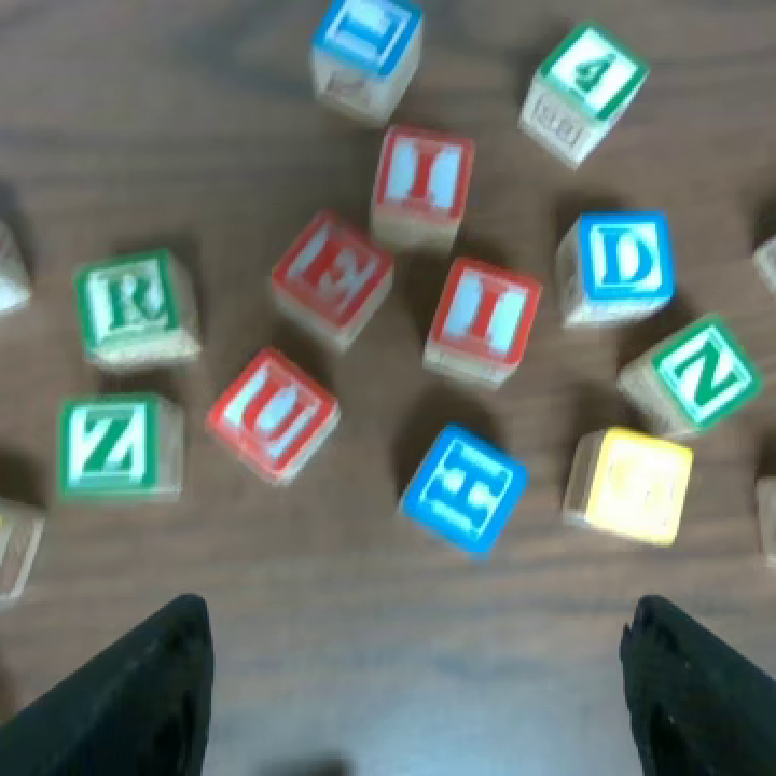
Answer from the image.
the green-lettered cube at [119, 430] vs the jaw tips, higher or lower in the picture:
higher
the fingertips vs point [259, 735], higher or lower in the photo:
higher
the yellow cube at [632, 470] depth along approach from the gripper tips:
116 millimetres
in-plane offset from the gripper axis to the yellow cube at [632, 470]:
right 69 millimetres, then down 48 millimetres
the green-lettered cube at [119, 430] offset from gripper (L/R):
left 89 millimetres
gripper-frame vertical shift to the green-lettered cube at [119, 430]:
down 32 millimetres
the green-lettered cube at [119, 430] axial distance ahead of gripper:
114 millimetres
